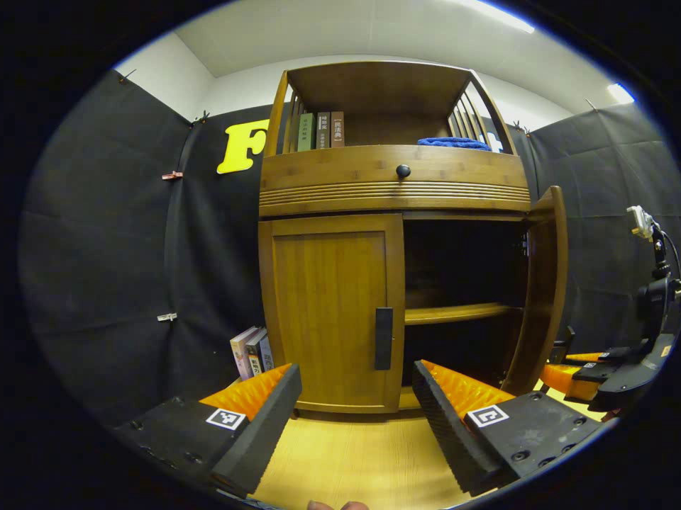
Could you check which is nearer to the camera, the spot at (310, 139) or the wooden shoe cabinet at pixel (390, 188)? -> The closer one is the wooden shoe cabinet at pixel (390, 188).
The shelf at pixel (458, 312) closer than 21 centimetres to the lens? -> No.
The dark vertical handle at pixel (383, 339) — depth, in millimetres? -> Close to 372 millimetres.
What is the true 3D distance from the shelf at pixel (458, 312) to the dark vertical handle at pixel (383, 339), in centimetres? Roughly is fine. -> The distance is about 17 centimetres.
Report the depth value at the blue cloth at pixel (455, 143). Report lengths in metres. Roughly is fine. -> 0.44 metres or so.
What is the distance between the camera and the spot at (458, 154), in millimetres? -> Roughly 363 millimetres.
